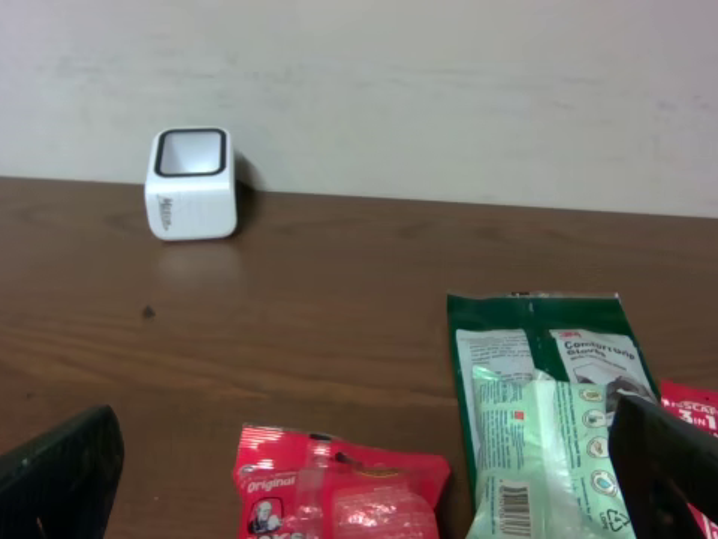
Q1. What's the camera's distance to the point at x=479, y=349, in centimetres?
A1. approx. 35.0 centimeters

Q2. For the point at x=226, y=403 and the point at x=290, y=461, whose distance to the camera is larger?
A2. the point at x=226, y=403

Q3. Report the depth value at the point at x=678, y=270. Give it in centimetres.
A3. approx. 48.6 centimeters

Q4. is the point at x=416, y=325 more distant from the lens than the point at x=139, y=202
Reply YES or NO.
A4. NO

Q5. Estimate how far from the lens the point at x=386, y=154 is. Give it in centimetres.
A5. approx. 58.3 centimeters

